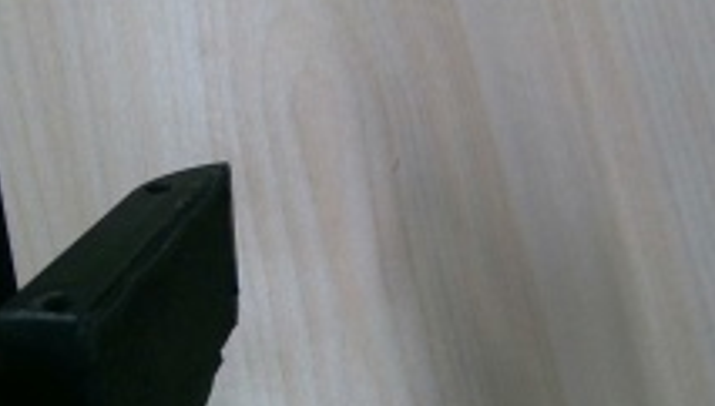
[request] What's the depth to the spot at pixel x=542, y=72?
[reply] Somewhere near 0.147 metres.
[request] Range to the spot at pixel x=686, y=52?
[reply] Approximately 0.142 metres.
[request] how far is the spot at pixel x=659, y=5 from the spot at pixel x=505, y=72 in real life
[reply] ~0.035 metres
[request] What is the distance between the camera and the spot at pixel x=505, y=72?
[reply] Approximately 0.149 metres.
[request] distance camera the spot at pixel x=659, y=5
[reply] Estimated at 0.143 metres.
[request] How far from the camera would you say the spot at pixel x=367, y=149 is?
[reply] Somewhere near 0.153 metres.
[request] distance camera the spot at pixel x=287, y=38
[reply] 0.157 metres.
